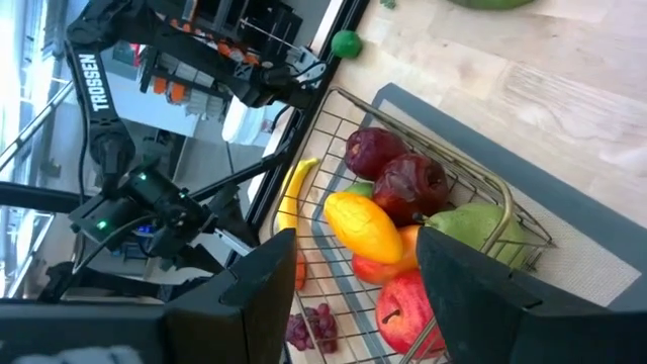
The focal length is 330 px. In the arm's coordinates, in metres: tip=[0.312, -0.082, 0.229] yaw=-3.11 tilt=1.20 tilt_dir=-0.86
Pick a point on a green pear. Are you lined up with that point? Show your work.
Green pear: at (470, 225)
Where the gripper would land if it went straight down: (635, 291)
Gap right in the image ≈ -0.064 m
Gap up in the image ≈ 0.052 m
Image right, in the arm's axes = (cos(yaw), sin(yaw)) = (cos(-3.11), sin(-3.11)) = (-1.000, -0.032)
Image up, in the arm's axes = (-sin(yaw), cos(yaw)) = (0.032, -1.000)
Move = gap right × image right + gap up × image up = -0.064 × (-1.000, -0.032) + 0.052 × (0.032, -1.000) = (0.066, -0.050) m
Target = tip + move = (0.312, -0.082) + (0.066, -0.050) = (0.378, -0.132) m
Distance to move = √(0.066² + (-0.050)²) = 0.083 m
Lined up (within 0.02 m)? 0.083 ≥ 0.02, so no
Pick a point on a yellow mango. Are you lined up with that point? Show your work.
Yellow mango: at (365, 227)
Where the gripper would land if it went straight down: (635, 291)
Gap right in the image ≈ -0.153 m
Gap up in the image ≈ 0.069 m
Image right, in the arm's axes = (cos(yaw), sin(yaw)) = (cos(-3.11), sin(-3.11)) = (-1.000, -0.032)
Image up, in the arm's axes = (-sin(yaw), cos(yaw)) = (0.032, -1.000)
Move = gap right × image right + gap up × image up = -0.153 × (-1.000, -0.032) + 0.069 × (0.032, -1.000) = (0.155, -0.064) m
Target = tip + move = (0.312, -0.082) + (0.155, -0.064) = (0.467, -0.146) m
Distance to move = √(0.155² + (-0.064)²) = 0.168 m
Lined up (within 0.02 m)? 0.168 ≥ 0.02, so no
